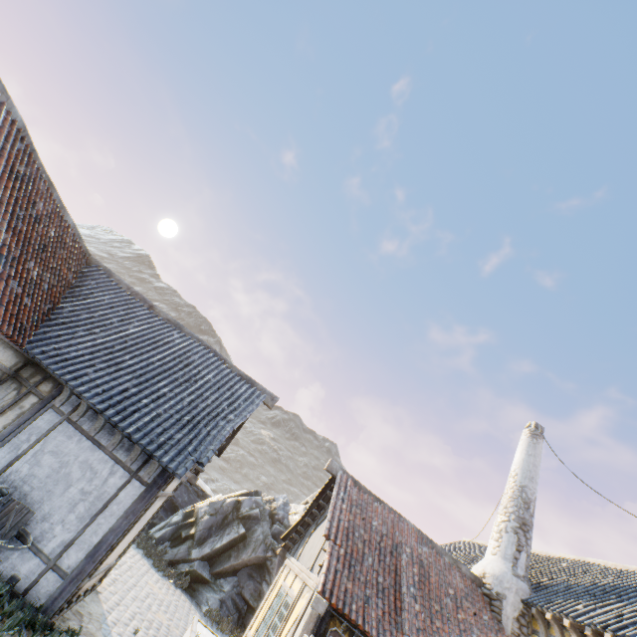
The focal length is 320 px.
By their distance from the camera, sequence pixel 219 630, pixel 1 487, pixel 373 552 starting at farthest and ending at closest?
pixel 219 630 > pixel 373 552 > pixel 1 487

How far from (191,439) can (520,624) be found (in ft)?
34.8

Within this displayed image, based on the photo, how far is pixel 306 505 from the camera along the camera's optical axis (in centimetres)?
1683

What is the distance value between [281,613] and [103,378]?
287 inches

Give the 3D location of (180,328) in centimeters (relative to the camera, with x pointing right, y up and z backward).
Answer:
(-439, -33, -1013)

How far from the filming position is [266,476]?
70500mm

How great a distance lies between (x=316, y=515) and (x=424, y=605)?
375 centimetres

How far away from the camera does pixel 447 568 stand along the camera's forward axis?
9586 mm

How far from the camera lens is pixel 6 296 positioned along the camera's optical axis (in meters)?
6.03

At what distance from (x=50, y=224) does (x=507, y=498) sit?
54.1 ft

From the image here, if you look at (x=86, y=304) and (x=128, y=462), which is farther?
(x=86, y=304)

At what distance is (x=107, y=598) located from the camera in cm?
788

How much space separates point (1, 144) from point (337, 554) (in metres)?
11.3

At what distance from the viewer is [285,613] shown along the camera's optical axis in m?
7.83

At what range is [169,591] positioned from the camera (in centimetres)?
1127

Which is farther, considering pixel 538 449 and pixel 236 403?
pixel 538 449

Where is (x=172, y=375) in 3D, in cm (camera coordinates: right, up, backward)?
(-384, -151, -839)

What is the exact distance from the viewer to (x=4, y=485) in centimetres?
601

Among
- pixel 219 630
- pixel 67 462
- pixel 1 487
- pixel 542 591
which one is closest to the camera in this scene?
pixel 1 487

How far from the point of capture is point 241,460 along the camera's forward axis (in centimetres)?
6662

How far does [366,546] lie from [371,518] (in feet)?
3.27

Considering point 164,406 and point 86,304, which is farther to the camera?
point 86,304

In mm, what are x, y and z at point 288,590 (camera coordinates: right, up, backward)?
(-811, -7272, -8508)
